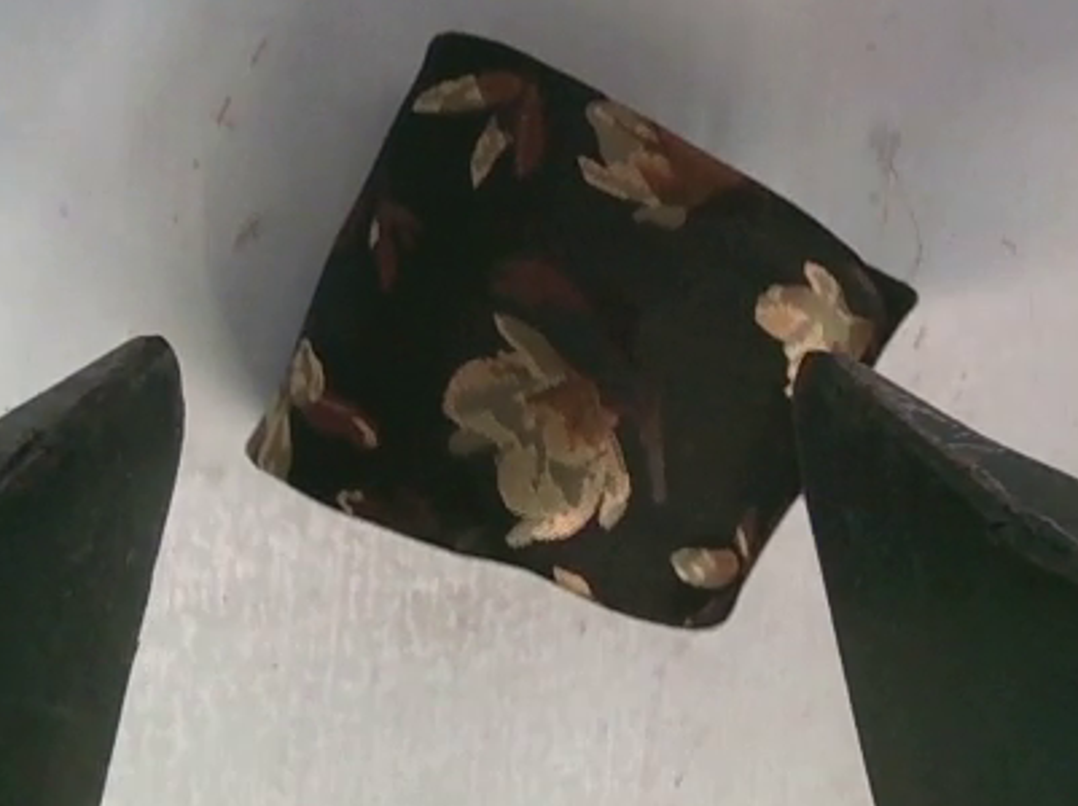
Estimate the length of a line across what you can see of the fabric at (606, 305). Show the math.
True size ~ 6.9 cm
Edges: (480, 558), (688, 142)
Apparent size = sqrt((688 - 480)**2 + (558 - 142)**2) = 465 px
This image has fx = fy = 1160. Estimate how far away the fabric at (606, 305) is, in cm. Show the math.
Distance = focal length * true size / apparent size = 1160 * 6.9 / 465 = 17.2 cm
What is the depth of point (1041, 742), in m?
0.083
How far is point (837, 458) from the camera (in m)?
0.131
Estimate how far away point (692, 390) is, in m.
0.174
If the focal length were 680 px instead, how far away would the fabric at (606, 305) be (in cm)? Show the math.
Distance = focal length * true size / apparent size = 680 * 6.9 / 465 = 10.1 cm
